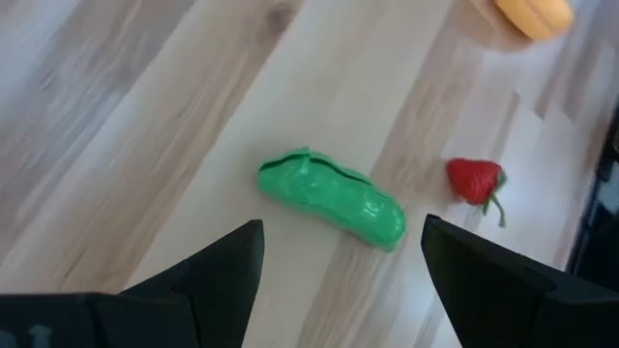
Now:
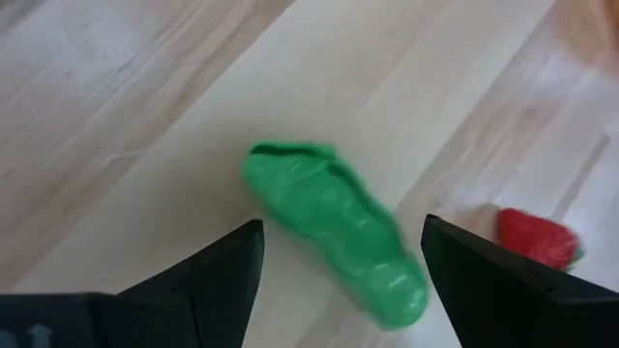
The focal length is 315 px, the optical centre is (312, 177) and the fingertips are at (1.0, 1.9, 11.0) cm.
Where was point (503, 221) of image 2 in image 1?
[451, 170]
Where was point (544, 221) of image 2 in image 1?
[480, 163]
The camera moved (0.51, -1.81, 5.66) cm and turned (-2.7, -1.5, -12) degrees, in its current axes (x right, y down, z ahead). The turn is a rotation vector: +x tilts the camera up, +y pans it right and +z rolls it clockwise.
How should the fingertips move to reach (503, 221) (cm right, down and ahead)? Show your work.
In image 1: (451, 170)
Lens distortion: small
With the camera's turn undone = (451, 170) rotated by (2.7, 1.5, 12) degrees = (461, 185)
Parallax in x = 461 - 503 = -42 px
Pixels from centre = 461 - 312 = 149 px
Depth = (focal length · move right - pixels from centre · move ahead) / parallax = (315 · 0.51 - 149 · 5.66) / (-42) = (160.65 - 843.34) / (-42) = -682.69 / (-42) = 16.3 cm
Right of the camera = (x - centre x) · depth / focal length = (503 - 312) · 16.3 / 315 = 9.9 cm
Down from the camera = (y - centre y) · depth / focal length = (221 - 177) · 16.3 / 315 = 2.3 cm
Offset = (right, down, depth) - fingertips = (9.9, 2.3, 16.3) - (1.0, 1.9, 11.0) = (8.9, 0.4, 5.3) cm
Would the fingertips close on that exact spot? no
